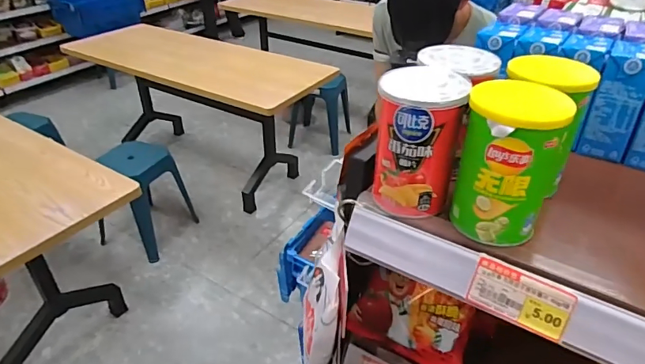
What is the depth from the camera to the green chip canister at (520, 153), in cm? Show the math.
Opposite edges: (529, 81), (478, 242)
True span across the view ≈ 12.8 cm
Apparent span = √((529 − 478)² + (242 − 81)²) = 169 px
Focal length ≈ 450 px
Depth = focal length × true span / apparent span = 450 × 12.8 / 169 = 34.1 cm
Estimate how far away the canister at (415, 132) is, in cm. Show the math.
Opposite edges: (425, 66), (417, 218)
True span across the view ≈ 12.5 cm
Apparent span = √((425 − 417)² + (218 − 66)²) = 152 px
Depth = focal length × true span / apparent span = 450 × 12.5 / 152 = 37.0 cm
